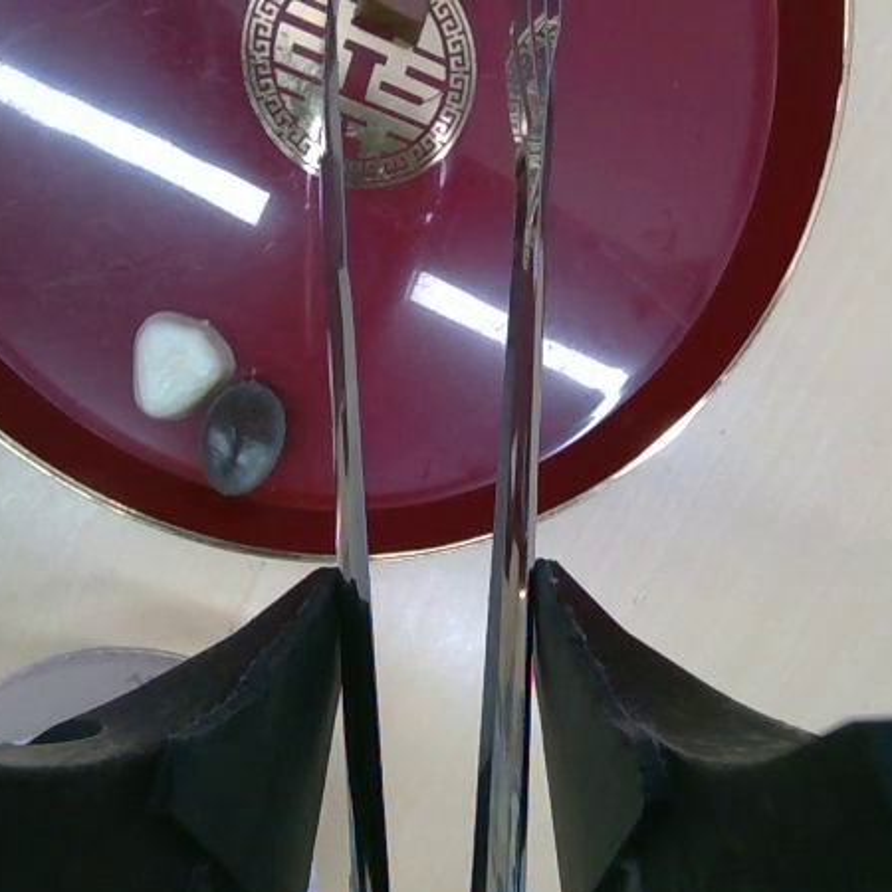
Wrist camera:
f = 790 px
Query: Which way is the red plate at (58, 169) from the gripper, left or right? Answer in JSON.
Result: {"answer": "left"}
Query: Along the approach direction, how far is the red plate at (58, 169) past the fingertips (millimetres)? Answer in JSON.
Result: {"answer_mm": 133}
